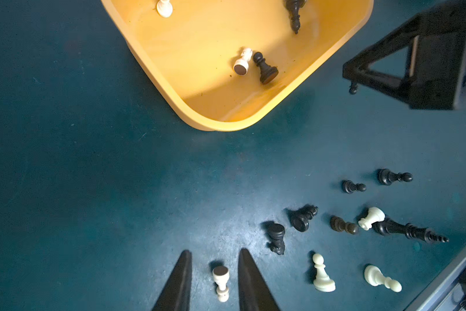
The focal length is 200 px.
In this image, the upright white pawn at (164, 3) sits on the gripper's left.
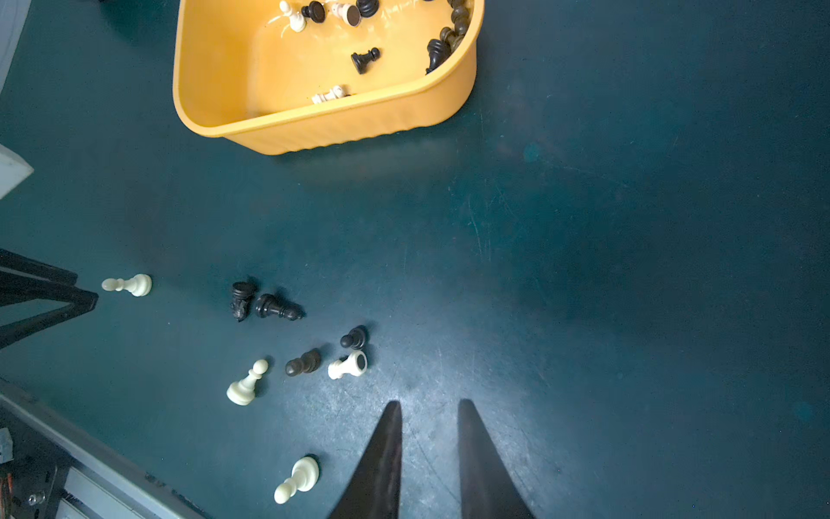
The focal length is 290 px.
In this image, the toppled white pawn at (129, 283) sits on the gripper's left.
